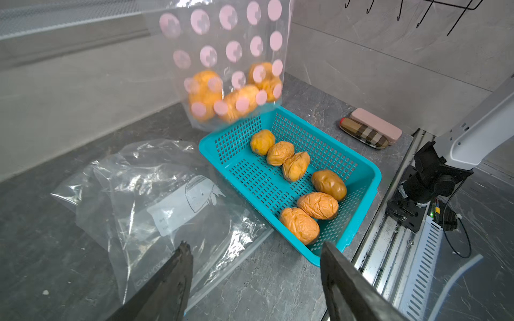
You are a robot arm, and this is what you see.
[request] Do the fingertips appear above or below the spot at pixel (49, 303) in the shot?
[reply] The fingertips appear above the spot at pixel (49, 303) in the shot.
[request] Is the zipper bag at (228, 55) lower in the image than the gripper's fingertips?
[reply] No.
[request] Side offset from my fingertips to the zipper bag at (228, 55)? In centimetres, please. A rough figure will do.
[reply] I'd say 5 cm left.
